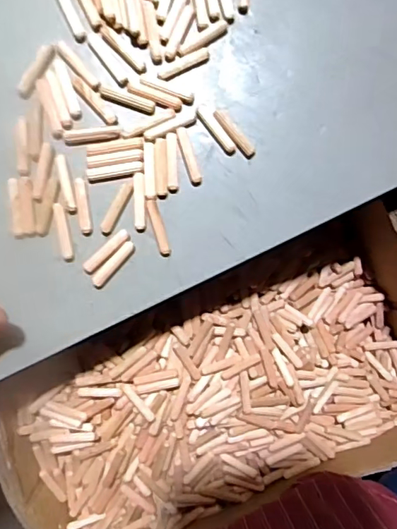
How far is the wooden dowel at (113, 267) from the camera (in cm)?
26.8
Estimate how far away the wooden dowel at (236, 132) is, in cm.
27.1
